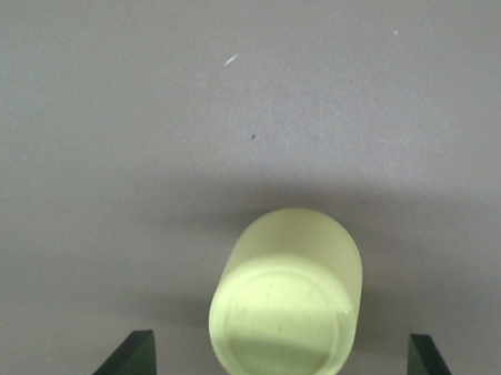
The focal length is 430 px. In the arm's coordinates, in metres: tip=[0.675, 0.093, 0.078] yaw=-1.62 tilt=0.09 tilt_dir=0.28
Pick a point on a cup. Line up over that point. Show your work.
Cup: pixel (286, 301)
Where the gripper would land: (285, 344)
Error right in the image ≈ 0.000 m
Error up in the image ≈ 0.018 m
Image right, in the arm's axes = (cos(yaw), sin(yaw)) = (cos(-1.62), sin(-1.62)) = (-0.049, -0.999)
Image up, in the arm's axes = (-sin(yaw), cos(yaw)) = (0.999, -0.049)
Move = error right × image right + error up × image up = 0.000 × (-0.049, -0.999) + 0.018 × (0.999, -0.049) = (0.018, -0.001) m
Target = tip + move = (0.675, 0.093) + (0.018, -0.001) = (0.693, 0.092) m
Distance to move = √(0.018² + (-0.001)²) = 0.018 m
Lined up before moving (within 0.02 m)? 0.018 < 0.02, so yes
